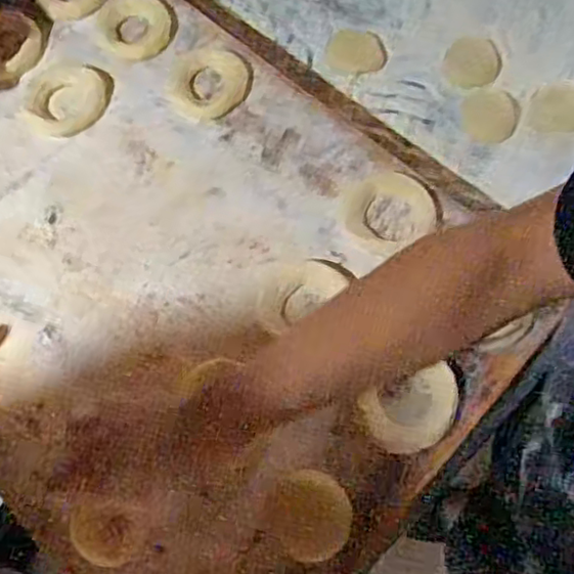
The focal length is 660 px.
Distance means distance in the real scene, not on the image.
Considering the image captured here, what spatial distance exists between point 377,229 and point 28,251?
311 millimetres

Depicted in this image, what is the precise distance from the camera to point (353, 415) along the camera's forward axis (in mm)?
512

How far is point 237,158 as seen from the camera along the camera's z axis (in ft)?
1.984

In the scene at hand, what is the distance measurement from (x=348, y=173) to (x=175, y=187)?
158 mm

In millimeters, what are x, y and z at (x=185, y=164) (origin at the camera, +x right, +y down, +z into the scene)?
(-94, -114, 607)

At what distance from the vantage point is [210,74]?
631mm

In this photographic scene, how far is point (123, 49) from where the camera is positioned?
64.4cm

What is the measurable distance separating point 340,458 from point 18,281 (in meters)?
0.316

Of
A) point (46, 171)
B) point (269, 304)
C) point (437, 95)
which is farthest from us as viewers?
point (437, 95)

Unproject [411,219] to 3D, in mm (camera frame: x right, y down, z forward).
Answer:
(109, -59, 570)

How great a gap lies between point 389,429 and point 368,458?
0.090ft

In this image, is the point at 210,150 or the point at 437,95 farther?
the point at 437,95

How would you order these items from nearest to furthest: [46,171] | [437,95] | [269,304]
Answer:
[269,304] → [46,171] → [437,95]

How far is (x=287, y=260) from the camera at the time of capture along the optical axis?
1.863 feet

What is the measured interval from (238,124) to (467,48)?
10.80 inches

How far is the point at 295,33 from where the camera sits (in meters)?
0.726

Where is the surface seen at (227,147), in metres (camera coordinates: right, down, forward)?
(-0.055, -0.130, 0.610)

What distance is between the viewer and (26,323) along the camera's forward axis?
1.867ft

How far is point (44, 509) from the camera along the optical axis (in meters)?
0.509

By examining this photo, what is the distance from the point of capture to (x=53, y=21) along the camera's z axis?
660 millimetres

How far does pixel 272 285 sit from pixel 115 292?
136 mm

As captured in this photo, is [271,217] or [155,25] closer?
[271,217]
